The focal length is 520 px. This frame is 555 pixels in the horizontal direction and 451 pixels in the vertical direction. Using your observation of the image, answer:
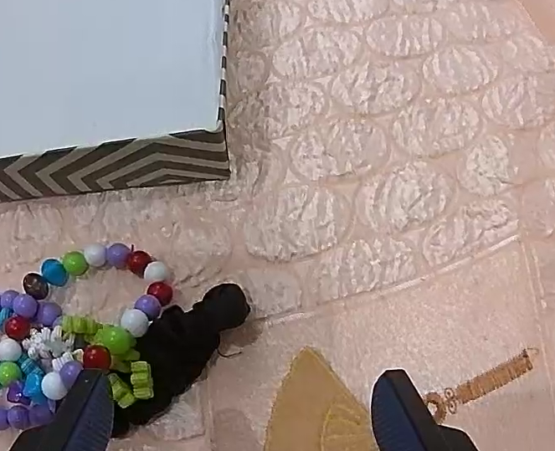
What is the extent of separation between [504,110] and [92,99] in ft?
0.63

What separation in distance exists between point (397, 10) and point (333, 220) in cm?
12.6

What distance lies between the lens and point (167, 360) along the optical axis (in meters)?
0.17

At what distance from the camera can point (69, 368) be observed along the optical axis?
0.502 ft

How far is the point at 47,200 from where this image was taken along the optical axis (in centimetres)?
20.5

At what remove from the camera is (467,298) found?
0.19 m

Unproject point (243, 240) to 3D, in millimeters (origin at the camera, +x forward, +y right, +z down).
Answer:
(197, -13, 6)

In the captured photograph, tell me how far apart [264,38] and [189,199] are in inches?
3.60

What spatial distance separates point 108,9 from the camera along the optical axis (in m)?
0.25

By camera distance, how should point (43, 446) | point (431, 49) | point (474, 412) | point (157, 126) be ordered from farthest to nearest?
point (431, 49) → point (157, 126) → point (474, 412) → point (43, 446)

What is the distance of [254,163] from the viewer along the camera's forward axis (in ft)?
0.69

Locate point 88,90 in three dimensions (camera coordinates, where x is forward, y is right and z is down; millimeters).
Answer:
(225, -88, -64)

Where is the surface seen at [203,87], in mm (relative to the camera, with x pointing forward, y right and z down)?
(223, -32, -62)

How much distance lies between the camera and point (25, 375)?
16.5cm

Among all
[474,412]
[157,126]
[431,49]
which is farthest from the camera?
[431,49]

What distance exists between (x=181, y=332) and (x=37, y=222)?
8.6cm

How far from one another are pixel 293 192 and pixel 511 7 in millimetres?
172

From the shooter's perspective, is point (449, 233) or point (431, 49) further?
point (431, 49)

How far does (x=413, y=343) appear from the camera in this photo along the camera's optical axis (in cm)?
18.1

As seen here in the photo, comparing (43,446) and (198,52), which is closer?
(43,446)

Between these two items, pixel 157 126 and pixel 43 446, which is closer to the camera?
pixel 43 446

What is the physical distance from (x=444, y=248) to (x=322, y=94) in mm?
84

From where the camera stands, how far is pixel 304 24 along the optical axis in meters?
0.24
